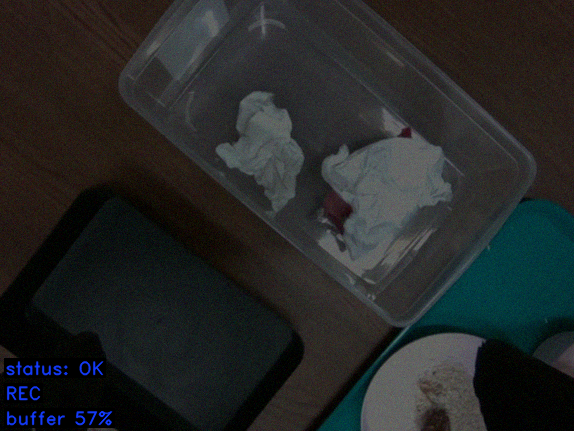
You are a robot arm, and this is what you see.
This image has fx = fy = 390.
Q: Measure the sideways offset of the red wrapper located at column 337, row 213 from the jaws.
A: 1.8 inches right
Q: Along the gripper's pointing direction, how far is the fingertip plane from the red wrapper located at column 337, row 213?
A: Approx. 10.7 inches
